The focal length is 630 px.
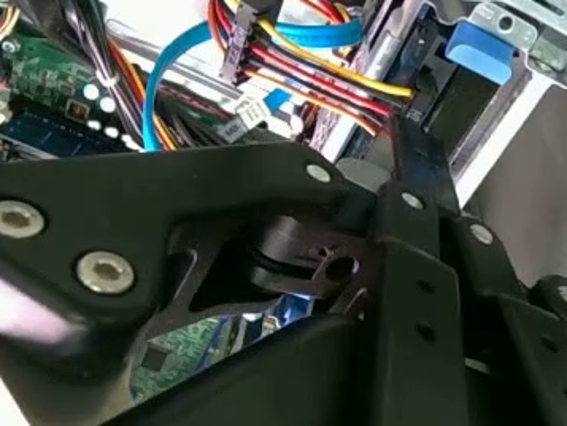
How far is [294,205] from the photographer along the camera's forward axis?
4.14 inches

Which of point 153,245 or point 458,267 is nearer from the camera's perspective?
point 153,245

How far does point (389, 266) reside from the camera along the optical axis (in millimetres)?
92

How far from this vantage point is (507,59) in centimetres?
14.7

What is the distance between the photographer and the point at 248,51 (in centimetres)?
16.6

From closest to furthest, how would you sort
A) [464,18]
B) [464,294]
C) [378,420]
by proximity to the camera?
[378,420], [464,294], [464,18]

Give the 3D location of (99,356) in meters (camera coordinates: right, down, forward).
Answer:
(-0.020, 0.016, 0.072)

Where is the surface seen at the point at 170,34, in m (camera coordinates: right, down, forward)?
(-0.056, -0.091, 0.326)

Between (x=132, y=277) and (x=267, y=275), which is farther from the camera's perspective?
(x=267, y=275)

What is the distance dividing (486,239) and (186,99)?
22.9 cm

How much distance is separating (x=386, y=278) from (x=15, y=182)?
50mm

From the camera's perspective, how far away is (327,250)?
11.3 cm

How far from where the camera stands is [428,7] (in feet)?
0.522

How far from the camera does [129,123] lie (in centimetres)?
27.9

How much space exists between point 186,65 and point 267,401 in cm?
28.0

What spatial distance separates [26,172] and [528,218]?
8.77 inches

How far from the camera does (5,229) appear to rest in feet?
0.241

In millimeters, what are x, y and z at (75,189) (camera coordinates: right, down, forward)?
(-26, -3, 84)

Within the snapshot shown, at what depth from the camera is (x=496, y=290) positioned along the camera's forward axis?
0.106 meters

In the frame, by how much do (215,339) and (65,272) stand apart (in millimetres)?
345

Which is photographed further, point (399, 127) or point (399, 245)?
point (399, 127)

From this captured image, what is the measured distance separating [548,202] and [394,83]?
11.8 cm

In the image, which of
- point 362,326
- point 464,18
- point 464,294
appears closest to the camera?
point 362,326
